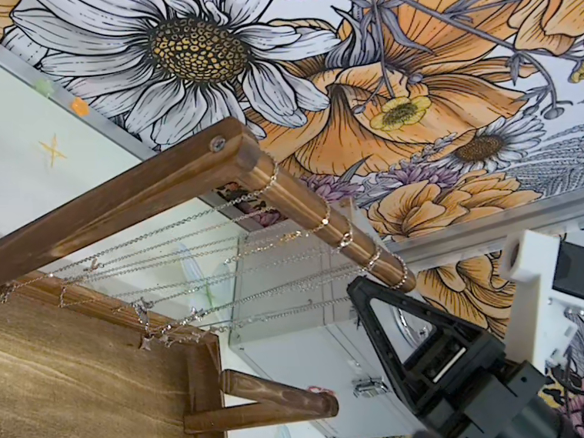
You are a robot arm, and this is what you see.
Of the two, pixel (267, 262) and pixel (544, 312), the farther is pixel (267, 262).
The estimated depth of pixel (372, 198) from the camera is 817 millimetres.
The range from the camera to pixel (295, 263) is 651 millimetres.
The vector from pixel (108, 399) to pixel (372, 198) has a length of 502 millimetres.
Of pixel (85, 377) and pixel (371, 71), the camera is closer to pixel (85, 377).
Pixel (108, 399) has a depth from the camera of 426 millimetres.
